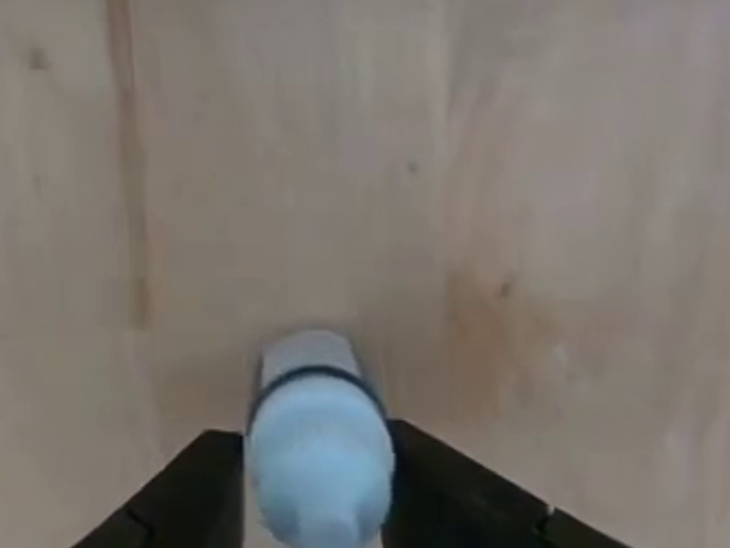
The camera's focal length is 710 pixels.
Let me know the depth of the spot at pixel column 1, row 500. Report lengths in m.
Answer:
Roughly 0.111 meters.
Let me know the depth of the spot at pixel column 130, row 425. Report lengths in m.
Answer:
Roughly 0.112 meters.
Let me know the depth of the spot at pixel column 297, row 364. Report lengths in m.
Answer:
Roughly 0.100 meters.
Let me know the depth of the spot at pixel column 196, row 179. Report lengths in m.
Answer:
Roughly 0.107 meters.
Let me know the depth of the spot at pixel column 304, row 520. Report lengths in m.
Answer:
Roughly 0.077 meters.
